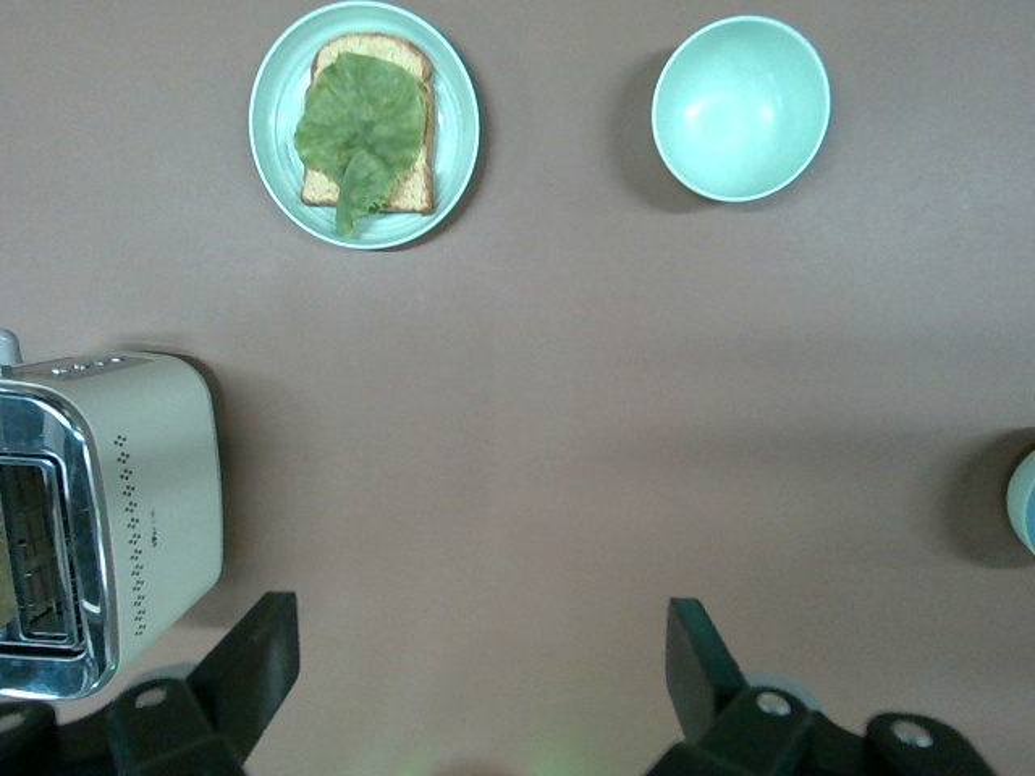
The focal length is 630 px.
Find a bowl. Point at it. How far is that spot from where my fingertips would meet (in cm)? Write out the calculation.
Where the fingertips would meet: at (483, 631), depth ≈ 16.4 cm
Bowl: at (741, 92), depth ≈ 51.5 cm
Forward = object depth - fingertip depth = 51.5 - 16.4 = 35.1 cm
Right of the fingertips ≈ 19.1 cm
Down from the fingertips ≈ -31.2 cm
Straight-line distance = √(forward² + right² + down²) = √(35.1² + 19.1² + (-31.2)²) = 50.7 cm
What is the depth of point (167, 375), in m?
0.55
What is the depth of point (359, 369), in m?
0.60
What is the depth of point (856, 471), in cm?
58.5
